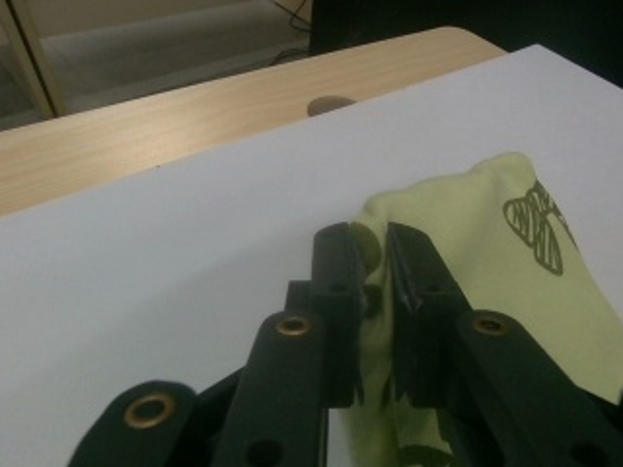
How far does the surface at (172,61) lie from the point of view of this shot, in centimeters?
155.5 centimeters

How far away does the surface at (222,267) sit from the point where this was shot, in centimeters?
20.1 centimeters

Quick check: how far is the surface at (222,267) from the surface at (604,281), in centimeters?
20.2 centimeters

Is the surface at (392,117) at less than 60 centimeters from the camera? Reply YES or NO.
YES

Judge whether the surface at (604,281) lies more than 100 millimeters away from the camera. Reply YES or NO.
YES

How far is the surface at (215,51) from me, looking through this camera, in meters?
1.639 meters

